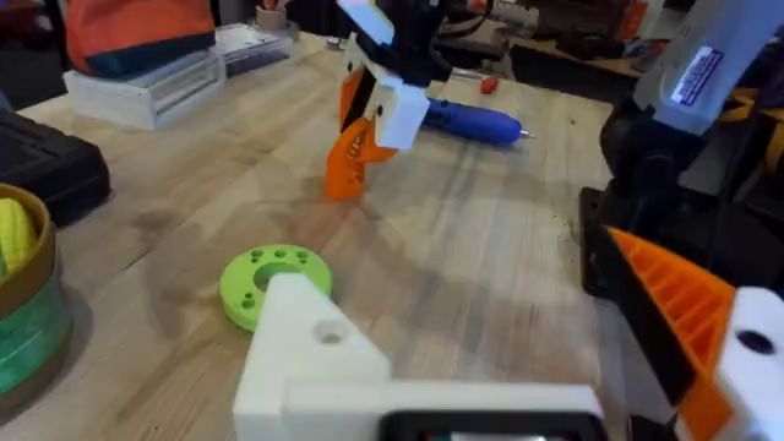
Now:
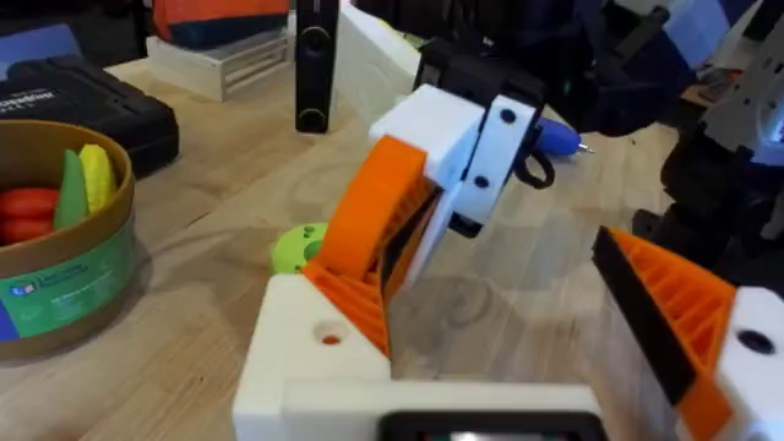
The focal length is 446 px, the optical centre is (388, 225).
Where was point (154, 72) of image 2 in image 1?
[76, 108]
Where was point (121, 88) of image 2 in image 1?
[38, 131]
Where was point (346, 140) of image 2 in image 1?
[286, 157]
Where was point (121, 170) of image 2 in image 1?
[39, 222]
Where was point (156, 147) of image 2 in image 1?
[81, 190]
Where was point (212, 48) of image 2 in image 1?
[137, 75]
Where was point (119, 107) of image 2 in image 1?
[37, 151]
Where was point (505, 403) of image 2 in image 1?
on the gripper
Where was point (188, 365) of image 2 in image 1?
[140, 416]
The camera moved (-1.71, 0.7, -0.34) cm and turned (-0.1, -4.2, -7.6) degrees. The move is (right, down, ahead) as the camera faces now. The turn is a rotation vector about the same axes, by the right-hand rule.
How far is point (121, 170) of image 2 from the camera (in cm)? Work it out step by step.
Match in image 1: (39, 222)
Lens distortion: small
With the camera's turn undone = (39, 222) rotated by (0.1, 4.2, 7.6) degrees = (92, 180)
Shift in x = 92 − 121 = -29 px
Pixels from centre = 92 − 388 = -296 px
Depth = (focal length × move right − pixels from centre × move ahead) ÷ shift = (446 × (-1.71) − (-296) × (-0.34)) ÷ (-29) = (-762.66 − 100.64) ÷ (-29) = -863.3 ÷ (-29) = 29.8 cm
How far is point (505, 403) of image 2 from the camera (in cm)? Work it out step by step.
Match in image 1: it moves with the camera, so can't triangulate
Estimated depth ≈ 8.6 cm
